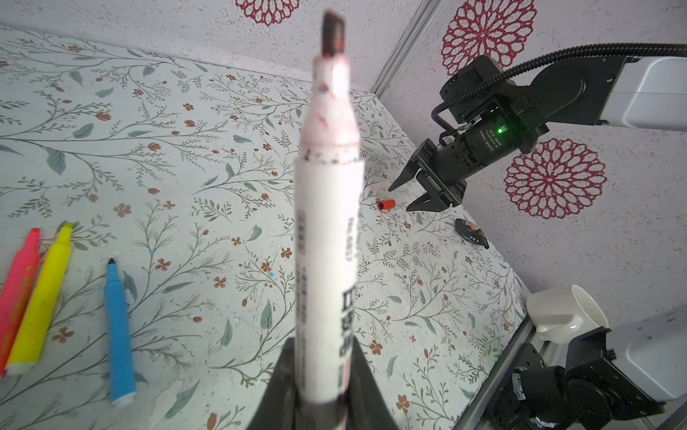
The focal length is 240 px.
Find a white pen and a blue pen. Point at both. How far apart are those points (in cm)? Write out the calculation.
White pen: pixel (330, 166), depth ≈ 5.0 cm
Blue pen: pixel (122, 382), depth ≈ 19.5 cm
Offset across the image ≈ 21.5 cm
Depth offset = 19.5 − 5.0 = 14.5 cm
Total distance = √(offset across the image² + depth offset²) = √(21.5² + 14.5²) = 25.9 cm
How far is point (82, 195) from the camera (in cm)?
26.8
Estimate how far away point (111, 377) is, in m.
0.20
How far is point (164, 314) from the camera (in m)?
0.24
